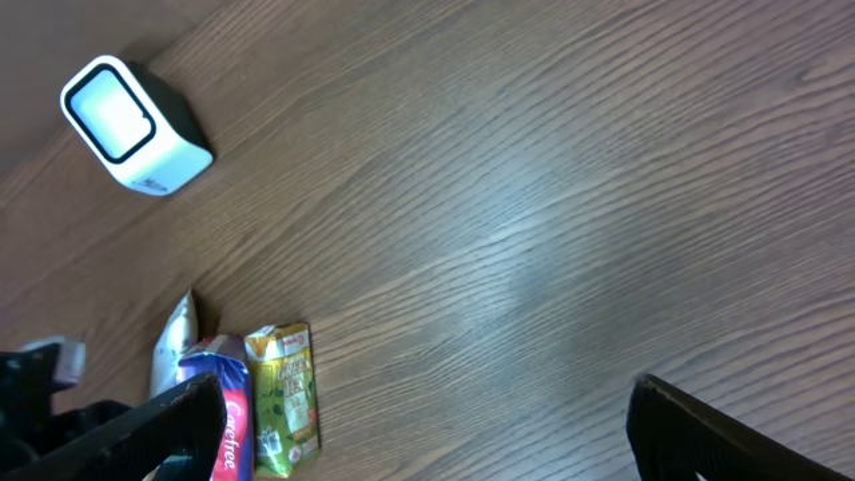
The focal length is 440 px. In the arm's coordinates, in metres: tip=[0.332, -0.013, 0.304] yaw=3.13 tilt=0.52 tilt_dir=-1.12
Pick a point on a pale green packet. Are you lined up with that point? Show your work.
Pale green packet: pixel (277, 342)
Spot straight below the gripper: (509, 286)
Error right in the image ≈ -0.210 m
Error up in the image ≈ -0.054 m
Image right, in the arm's axes = (cos(yaw), sin(yaw)) = (cos(3.13), sin(3.13)) = (-1.000, 0.012)
Image up, in the arm's axes = (-sin(yaw), cos(yaw)) = (-0.012, -1.000)
Move = error right × image right + error up × image up = -0.210 × (-1.000, 0.012) + (-0.054) × (-0.012, -1.000) = (0.211, 0.051) m
Goal = tip + move = (0.332, -0.013) + (0.211, 0.051) = (0.543, 0.038) m
Length of the move = √(0.211² + 0.051²) = 0.217 m
Lined up (within 0.02 m)? 0.217 ≥ 0.02, so no
